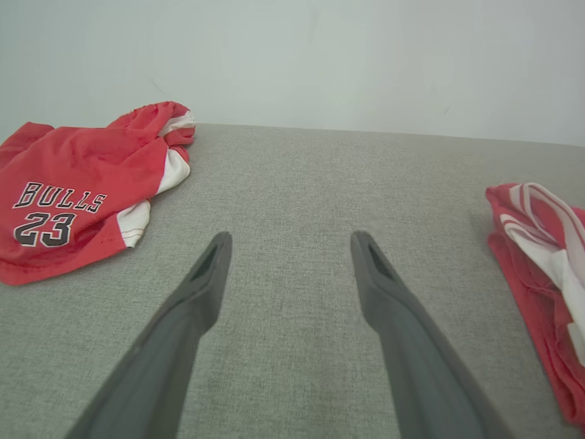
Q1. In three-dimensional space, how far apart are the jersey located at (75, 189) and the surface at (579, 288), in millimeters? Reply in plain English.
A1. My estimate is 360 mm.

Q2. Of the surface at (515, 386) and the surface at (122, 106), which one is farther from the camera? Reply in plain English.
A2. The surface at (122, 106) is the farther one.

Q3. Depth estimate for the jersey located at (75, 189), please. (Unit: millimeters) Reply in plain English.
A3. The depth is 243 mm.

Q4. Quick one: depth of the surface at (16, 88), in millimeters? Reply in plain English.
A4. 608 mm or so.

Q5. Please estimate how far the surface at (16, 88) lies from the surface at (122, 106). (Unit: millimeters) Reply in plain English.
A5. It's about 241 mm.

